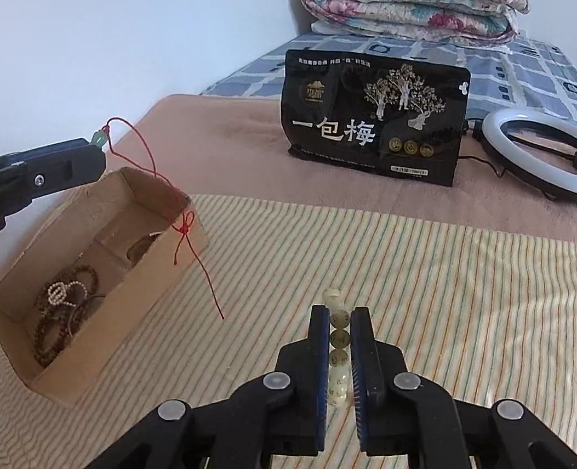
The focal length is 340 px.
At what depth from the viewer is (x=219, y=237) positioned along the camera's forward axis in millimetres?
378

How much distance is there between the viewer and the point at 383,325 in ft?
0.90

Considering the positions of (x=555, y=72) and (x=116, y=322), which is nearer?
(x=116, y=322)

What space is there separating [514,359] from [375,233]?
0.19 m

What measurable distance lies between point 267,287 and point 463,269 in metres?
0.19

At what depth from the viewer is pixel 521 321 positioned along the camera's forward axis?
0.785 ft

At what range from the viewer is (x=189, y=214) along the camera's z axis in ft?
1.08

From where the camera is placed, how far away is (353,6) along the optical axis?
2.963 ft

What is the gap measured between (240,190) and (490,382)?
0.36 m

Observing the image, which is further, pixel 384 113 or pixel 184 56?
pixel 184 56

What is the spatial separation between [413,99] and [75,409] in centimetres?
49.6

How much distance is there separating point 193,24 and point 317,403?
2.797 ft

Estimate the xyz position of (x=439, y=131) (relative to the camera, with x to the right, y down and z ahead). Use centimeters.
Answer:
(16.9, -11.8, 34.4)

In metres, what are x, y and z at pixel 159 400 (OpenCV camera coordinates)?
(-0.116, 0.143, 0.255)

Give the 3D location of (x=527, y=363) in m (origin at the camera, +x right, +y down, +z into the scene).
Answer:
(0.194, 0.111, 0.214)

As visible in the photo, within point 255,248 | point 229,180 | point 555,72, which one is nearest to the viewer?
point 255,248

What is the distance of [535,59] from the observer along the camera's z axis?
2.555 feet

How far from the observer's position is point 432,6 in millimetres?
812

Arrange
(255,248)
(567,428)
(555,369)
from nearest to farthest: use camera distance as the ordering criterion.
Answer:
(567,428)
(555,369)
(255,248)

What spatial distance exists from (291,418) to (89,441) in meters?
0.29

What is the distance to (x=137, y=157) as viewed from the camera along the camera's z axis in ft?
1.79

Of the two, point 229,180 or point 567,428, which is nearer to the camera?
point 567,428

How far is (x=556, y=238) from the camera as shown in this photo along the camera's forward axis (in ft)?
0.97
